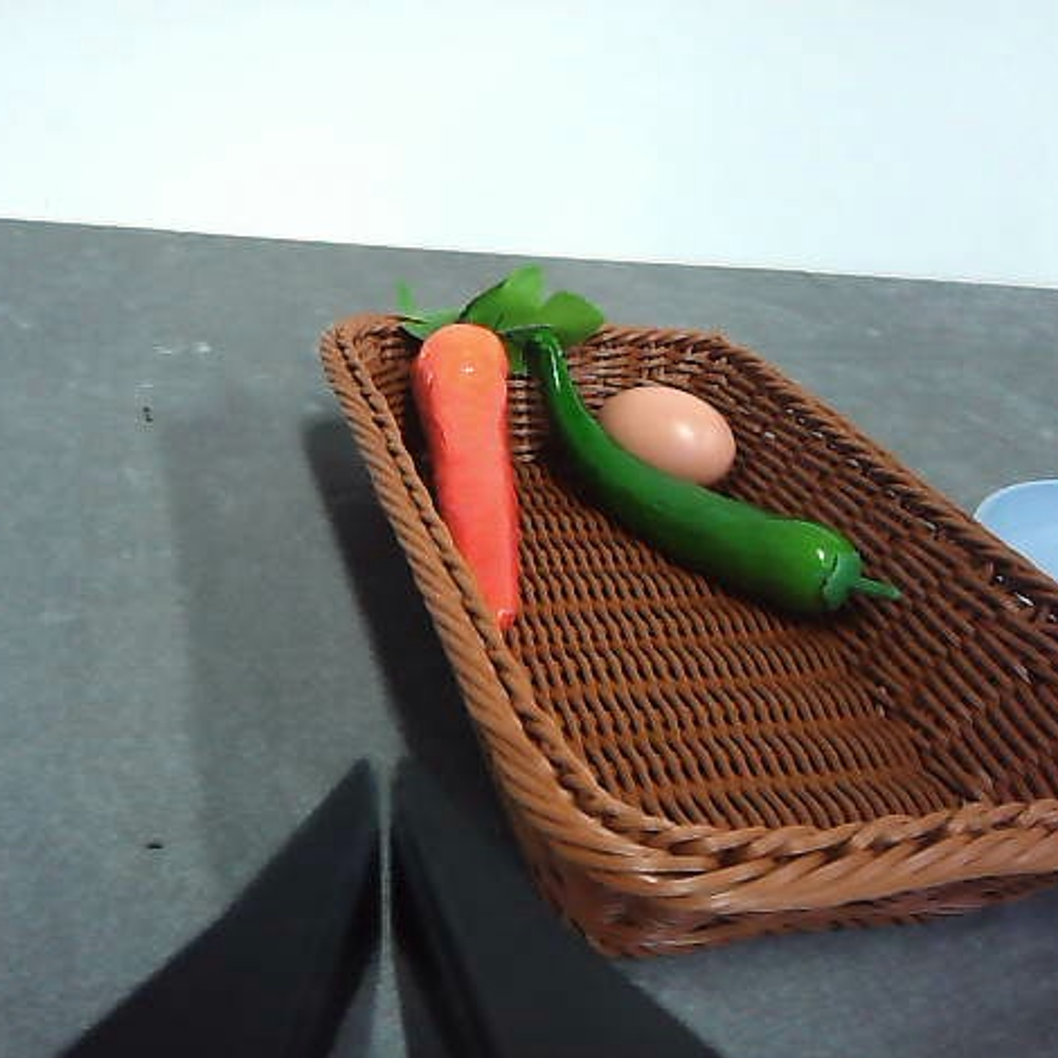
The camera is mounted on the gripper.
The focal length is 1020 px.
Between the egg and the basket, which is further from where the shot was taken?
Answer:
the egg
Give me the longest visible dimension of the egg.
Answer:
5.7 cm
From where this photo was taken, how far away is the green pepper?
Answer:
34.9 cm
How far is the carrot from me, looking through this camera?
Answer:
39.3 cm
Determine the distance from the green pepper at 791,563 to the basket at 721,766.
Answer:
8.6 cm
